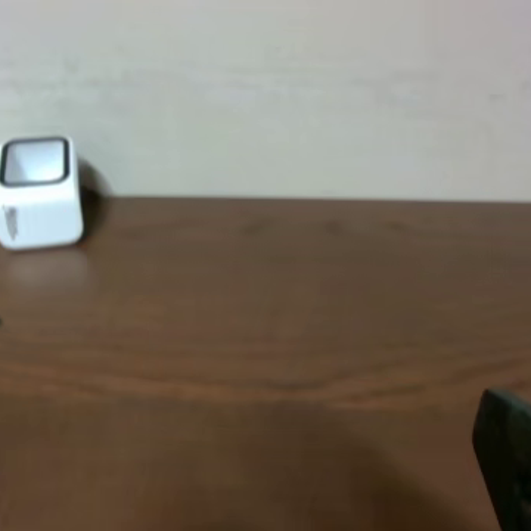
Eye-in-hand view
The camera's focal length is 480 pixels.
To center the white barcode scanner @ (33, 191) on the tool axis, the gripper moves 19.0 cm to the left and 5.8 cm down.
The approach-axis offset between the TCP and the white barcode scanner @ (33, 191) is 38.2 cm.
